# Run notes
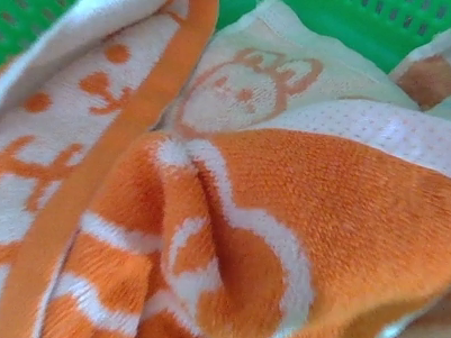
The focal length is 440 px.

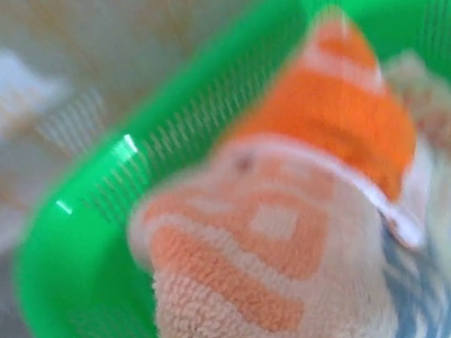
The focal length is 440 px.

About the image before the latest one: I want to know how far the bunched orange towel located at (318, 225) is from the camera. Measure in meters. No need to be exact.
0.11 m.
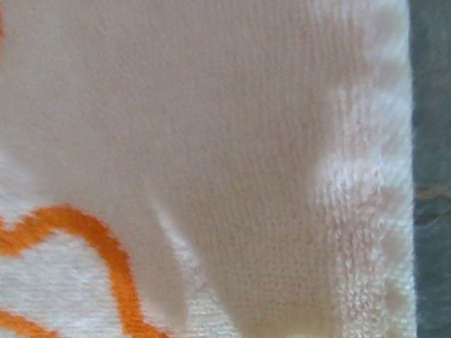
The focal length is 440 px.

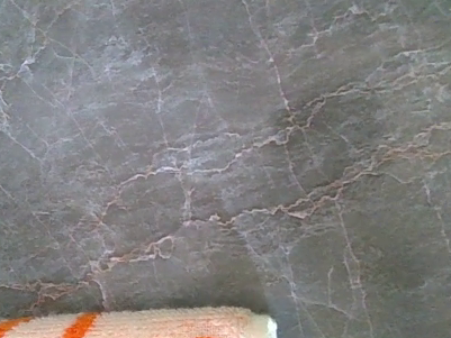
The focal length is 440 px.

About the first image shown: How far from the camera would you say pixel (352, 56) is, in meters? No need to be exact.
0.19 m.
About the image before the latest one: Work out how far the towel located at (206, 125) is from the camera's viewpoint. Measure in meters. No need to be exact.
0.09 m.
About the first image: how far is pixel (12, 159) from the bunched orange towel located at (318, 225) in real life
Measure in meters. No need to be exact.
0.11 m.
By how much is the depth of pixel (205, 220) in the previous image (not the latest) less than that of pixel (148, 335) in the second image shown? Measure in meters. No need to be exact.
0.22 m.
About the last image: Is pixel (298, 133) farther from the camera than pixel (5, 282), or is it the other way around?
Pixel (5, 282).
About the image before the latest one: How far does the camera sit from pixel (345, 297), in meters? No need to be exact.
0.09 m.
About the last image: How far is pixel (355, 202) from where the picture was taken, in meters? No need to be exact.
0.11 m.
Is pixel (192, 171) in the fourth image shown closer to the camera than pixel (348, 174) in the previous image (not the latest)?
No.
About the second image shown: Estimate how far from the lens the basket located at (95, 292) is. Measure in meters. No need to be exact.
0.31 m.
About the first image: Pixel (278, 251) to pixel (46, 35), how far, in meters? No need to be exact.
0.11 m.
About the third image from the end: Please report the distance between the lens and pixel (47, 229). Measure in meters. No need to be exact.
0.29 m.
